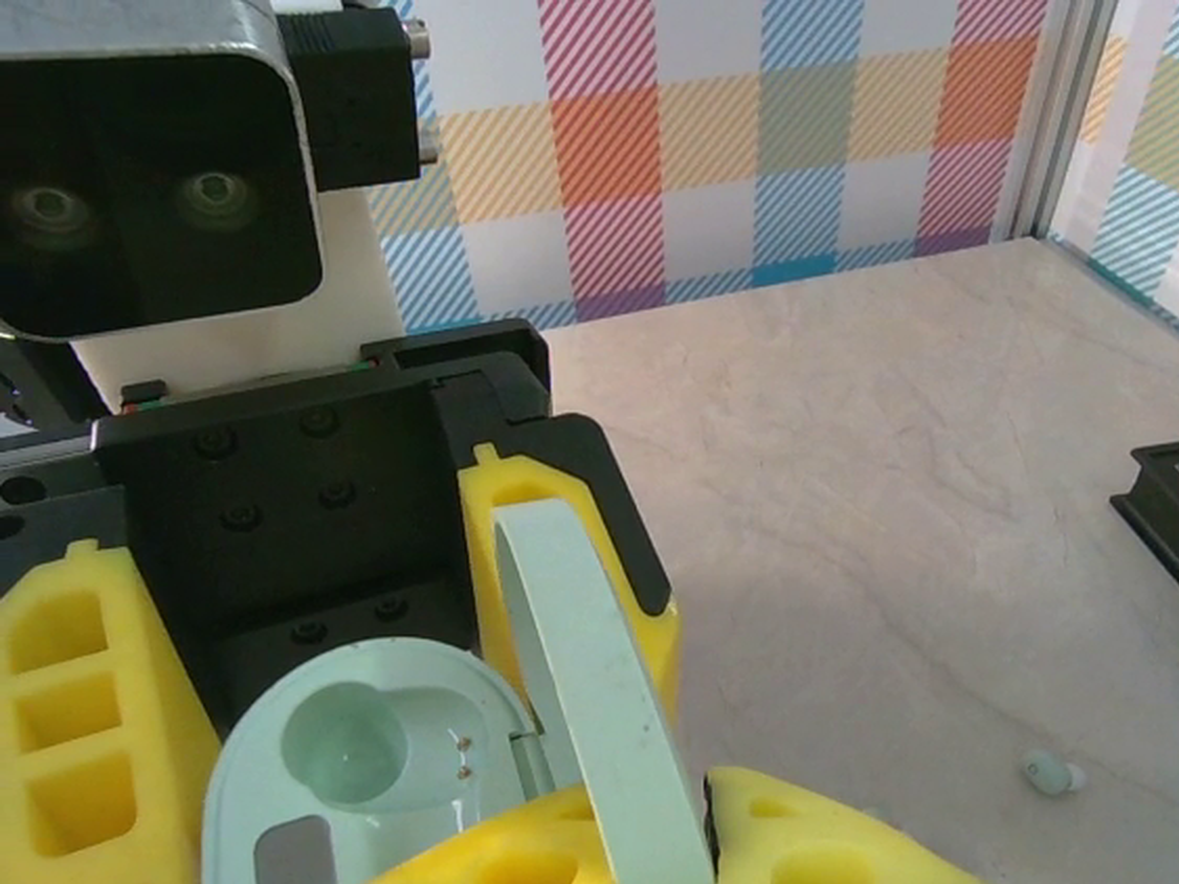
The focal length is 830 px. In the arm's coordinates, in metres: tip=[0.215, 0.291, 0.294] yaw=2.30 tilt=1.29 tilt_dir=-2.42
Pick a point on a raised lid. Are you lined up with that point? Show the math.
Raised lid: at (597, 671)
Going straight down, the gripper lands at: (673, 816)
Offset right in the picture ≈ -0.007 m
Offset up in the picture ≈ 0.000 m
Picture right, in the arm's axes = (cos(yaw), sin(yaw)) = (cos(2.30), sin(2.30)) = (-0.666, 0.746)
Picture up, in the arm's axes = (-sin(yaw), cos(yaw)) = (-0.746, -0.666)
Move = offset right × picture right + offset up × picture up = -0.007 × (-0.666, 0.746) + 0.000 × (-0.746, -0.666) = (0.005, -0.005) m
New position = tip + move = (0.215, 0.291) + (0.005, -0.005) = (0.220, 0.286) m
Distance to move = √(0.005² + (-0.005)²) = 0.007 m
Lined up (within 0.02 m)? 0.007 < 0.02, so yes
